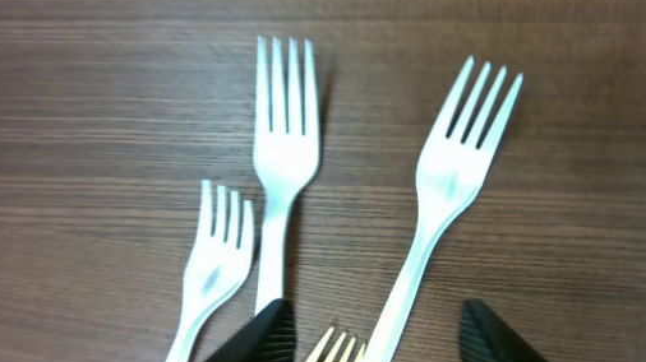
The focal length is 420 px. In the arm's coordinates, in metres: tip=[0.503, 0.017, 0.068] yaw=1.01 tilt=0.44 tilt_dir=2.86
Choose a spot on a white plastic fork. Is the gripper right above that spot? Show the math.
White plastic fork: at (455, 157)
Going straight down, the gripper lands at: (403, 245)
Error right in the image ≈ 0.021 m
Error up in the image ≈ 0.037 m
Image right, in the arm's axes = (cos(yaw), sin(yaw)) = (cos(1.01), sin(1.01)) = (0.532, 0.847)
Image up, in the arm's axes = (-sin(yaw), cos(yaw)) = (-0.847, 0.532)
Move = error right × image right + error up × image up = 0.021 × (0.532, 0.847) + 0.037 × (-0.847, 0.532) = (-0.020, 0.037) m
Target = tip + move = (0.503, 0.017) + (-0.020, 0.037) = (0.483, 0.054) m
Distance to move = √((-0.020)² + 0.037²) = 0.042 m
Lined up (within 0.02 m)? 0.042 ≥ 0.02, so no
